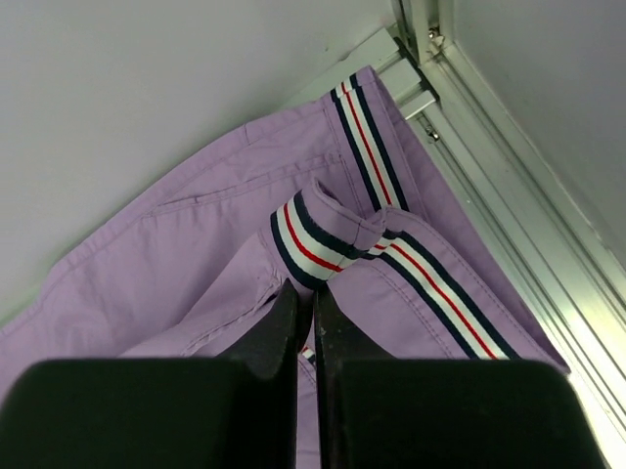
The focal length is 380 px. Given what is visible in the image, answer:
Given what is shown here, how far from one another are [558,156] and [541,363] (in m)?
0.246

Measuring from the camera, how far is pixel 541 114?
0.730 feet

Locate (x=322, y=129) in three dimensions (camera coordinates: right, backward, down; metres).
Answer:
(0.008, -0.262, -0.073)

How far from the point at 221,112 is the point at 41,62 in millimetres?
116

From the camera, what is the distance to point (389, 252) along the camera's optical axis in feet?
0.729

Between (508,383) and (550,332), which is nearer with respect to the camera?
(508,383)

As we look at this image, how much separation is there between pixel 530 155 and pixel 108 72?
0.859 feet

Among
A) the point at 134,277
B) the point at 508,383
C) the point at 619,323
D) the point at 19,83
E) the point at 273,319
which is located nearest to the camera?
the point at 508,383

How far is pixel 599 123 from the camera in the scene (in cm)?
17.6

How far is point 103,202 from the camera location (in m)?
0.300

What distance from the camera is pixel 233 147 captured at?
293 millimetres

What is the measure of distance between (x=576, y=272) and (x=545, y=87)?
0.381 feet

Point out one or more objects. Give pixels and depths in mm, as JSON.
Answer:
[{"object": "striped waistband", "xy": [430, 283], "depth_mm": 214}]

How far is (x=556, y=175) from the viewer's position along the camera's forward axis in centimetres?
24.9

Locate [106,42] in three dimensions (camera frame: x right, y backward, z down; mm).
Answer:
(-98, -180, -92)

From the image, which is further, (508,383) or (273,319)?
(273,319)

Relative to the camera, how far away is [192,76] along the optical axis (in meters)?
0.228

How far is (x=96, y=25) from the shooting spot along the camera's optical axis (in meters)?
0.171
